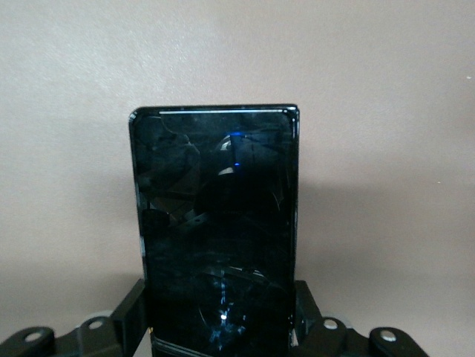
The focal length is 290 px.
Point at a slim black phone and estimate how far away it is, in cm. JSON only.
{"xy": [215, 167], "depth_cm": 11.7}
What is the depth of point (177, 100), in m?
0.172
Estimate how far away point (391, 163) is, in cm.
19.7
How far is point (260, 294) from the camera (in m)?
0.129
